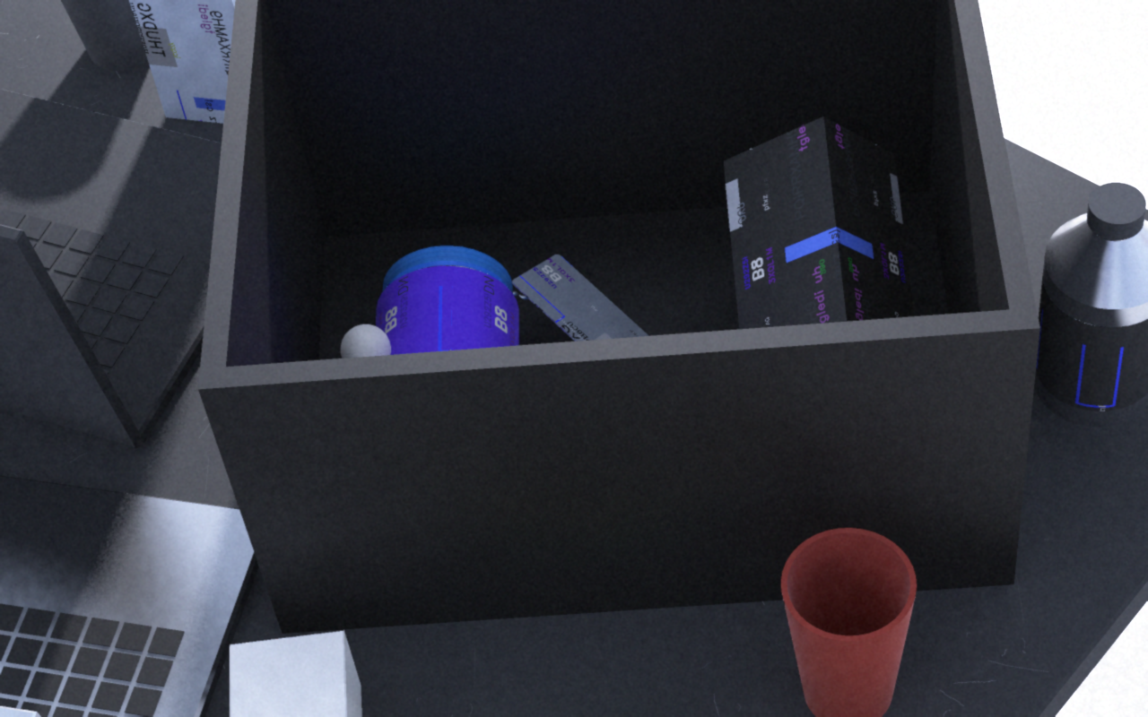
Find the distance between the bottle at pixel (1096, 312) and the camera.
1.28 meters.
Find the distance between the card at pixel (574, 302) and the camera.
1.40 meters.
Find the distance between point (1021, 16) and the camera.
2.48 meters.
Find the distance between the cup at pixel (848, 601) and the camera.
1.24 meters.
Find the distance between the ball at pixel (365, 342) and the camera.
1.32 meters.
